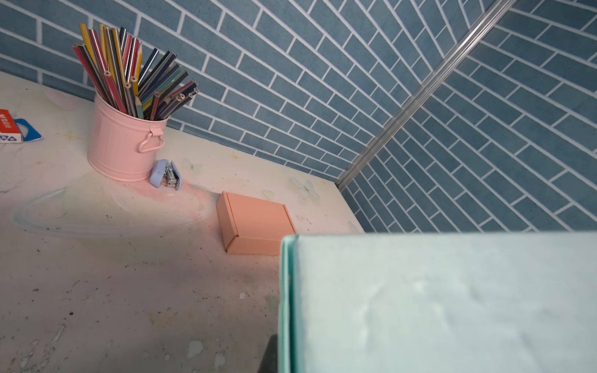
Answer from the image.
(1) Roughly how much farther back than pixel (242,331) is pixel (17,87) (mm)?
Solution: 58
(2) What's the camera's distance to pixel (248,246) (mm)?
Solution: 413
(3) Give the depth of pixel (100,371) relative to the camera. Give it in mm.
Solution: 206
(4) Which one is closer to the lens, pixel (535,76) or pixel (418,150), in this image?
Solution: pixel (535,76)
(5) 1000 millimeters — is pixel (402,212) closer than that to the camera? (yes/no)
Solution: yes
